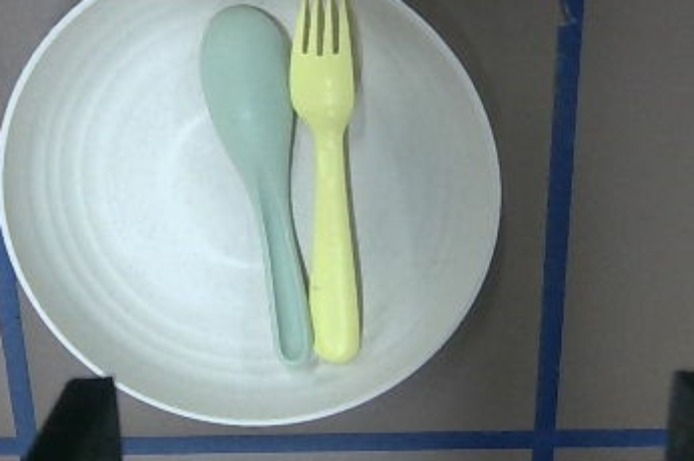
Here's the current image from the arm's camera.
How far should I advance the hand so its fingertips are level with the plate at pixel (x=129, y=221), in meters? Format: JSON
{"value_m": 0.236}

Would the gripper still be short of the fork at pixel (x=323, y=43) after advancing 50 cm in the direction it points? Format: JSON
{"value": false}

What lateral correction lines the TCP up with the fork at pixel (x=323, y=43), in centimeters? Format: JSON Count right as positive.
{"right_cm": -1.7}

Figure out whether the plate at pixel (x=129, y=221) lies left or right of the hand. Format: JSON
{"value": "left"}

